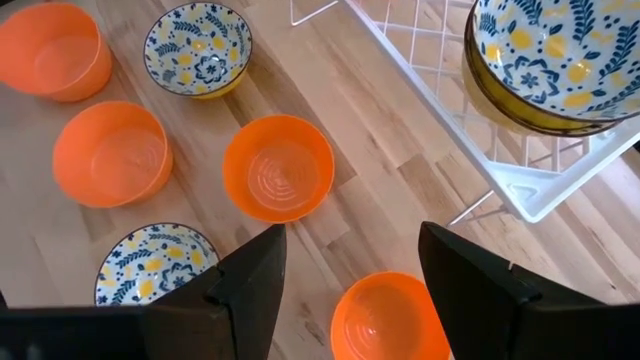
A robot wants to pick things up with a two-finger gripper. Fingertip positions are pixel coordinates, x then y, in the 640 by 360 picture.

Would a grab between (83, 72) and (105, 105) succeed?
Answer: Yes

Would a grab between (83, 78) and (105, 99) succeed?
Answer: Yes

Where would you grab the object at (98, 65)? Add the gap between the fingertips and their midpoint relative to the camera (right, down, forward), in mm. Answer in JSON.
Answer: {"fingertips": [[66, 81], [89, 117]], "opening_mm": 60, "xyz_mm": [-307, -102, 395]}

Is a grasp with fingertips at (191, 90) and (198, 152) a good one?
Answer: No

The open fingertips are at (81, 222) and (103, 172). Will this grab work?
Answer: Yes

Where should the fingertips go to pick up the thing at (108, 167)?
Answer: [[153, 172], [170, 200]]

